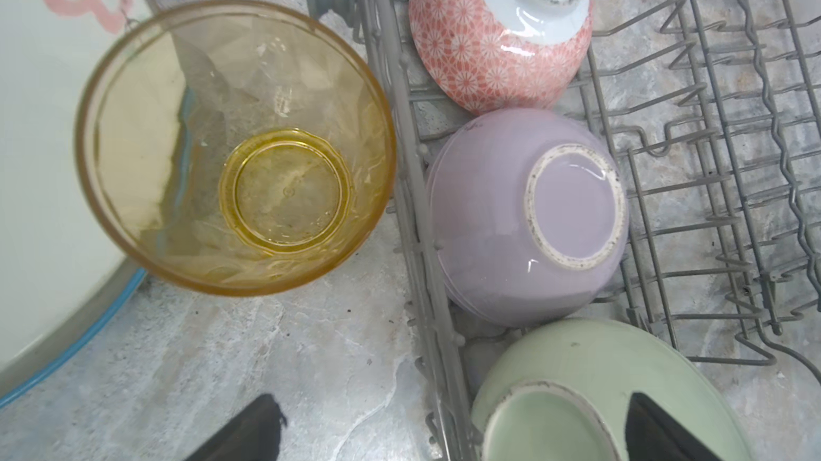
<question>keeping the gripper still, which horizontal direction in the frame should the lilac bowl at pixel (526, 189) go to line up with it? Format: JSON</question>
<answer>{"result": "left"}</answer>
<question>Given that the lilac bowl at pixel (526, 189) won't move, must the dish rack at pixel (762, 88) go left or right to reach it? Format: JSON</question>
<answer>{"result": "left"}</answer>
<question>to bring the dish rack at pixel (762, 88) to the lilac bowl at pixel (526, 189), closer to camera or farther from camera? Format: JSON</question>
<answer>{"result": "closer"}</answer>
<question>Against the lilac bowl at pixel (526, 189), is the dish rack at pixel (762, 88) down or up in the picture? Format: JSON</question>
<answer>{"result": "up"}</answer>
